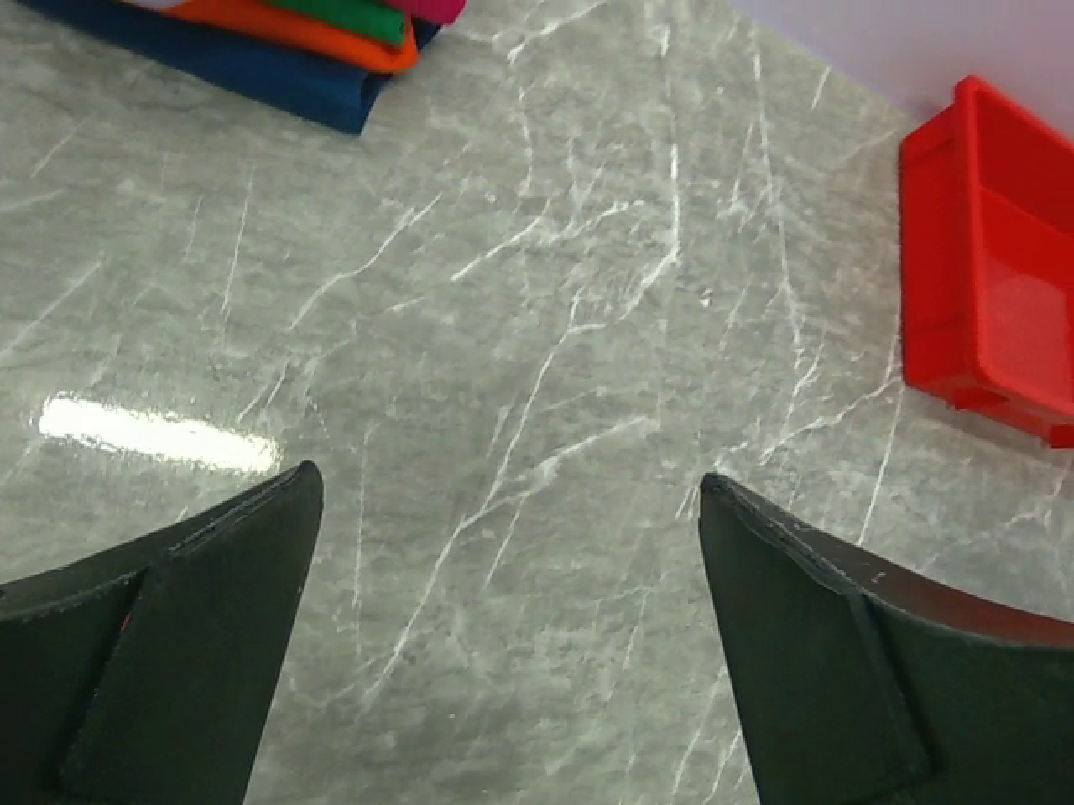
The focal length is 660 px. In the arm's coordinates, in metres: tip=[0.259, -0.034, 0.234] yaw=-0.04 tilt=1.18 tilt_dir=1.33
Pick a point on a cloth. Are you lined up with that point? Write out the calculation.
Cloth: pixel (314, 88)
Where the gripper would land if it went straight down: (336, 536)
Offset right in the picture ≈ -0.041 m
Offset up in the picture ≈ 0.243 m
Picture right, in the arm's axes = (cos(yaw), sin(yaw)) = (cos(-0.04), sin(-0.04)) = (0.999, -0.040)
Picture up, in the arm's axes = (-sin(yaw), cos(yaw)) = (0.040, 0.999)
Move = offset right · picture right + offset up · picture up = -0.041 · (0.999, -0.040) + 0.243 · (0.040, 0.999) = (-0.031, 0.244) m
Target = tip + move = (0.259, -0.034) + (-0.031, 0.244) = (0.228, 0.210) m
Length of the move = √((-0.031)² + 0.244²) = 0.246 m
Lined up (within 0.02 m)? 0.246 ≥ 0.02, so no
